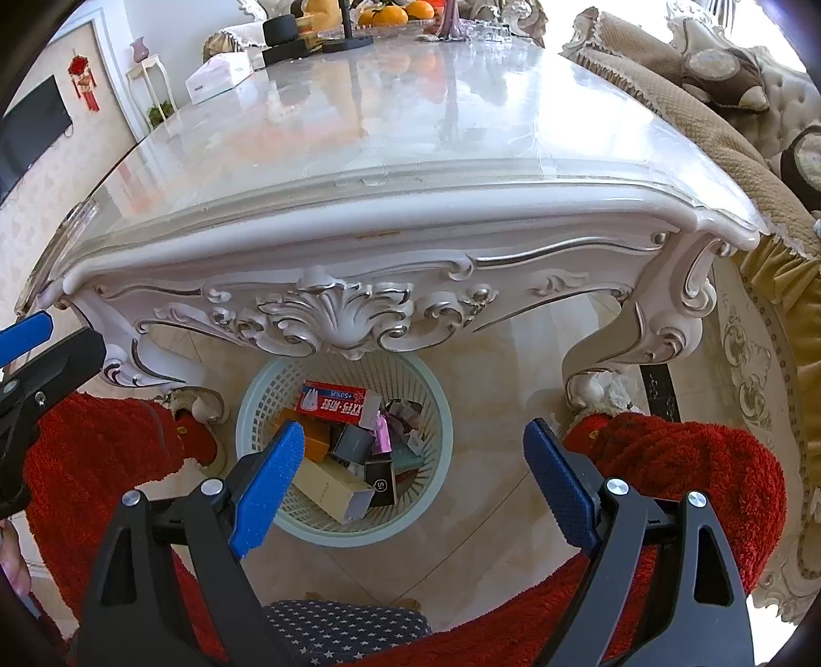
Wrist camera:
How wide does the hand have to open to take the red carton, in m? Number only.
0.045
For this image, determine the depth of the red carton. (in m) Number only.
0.373
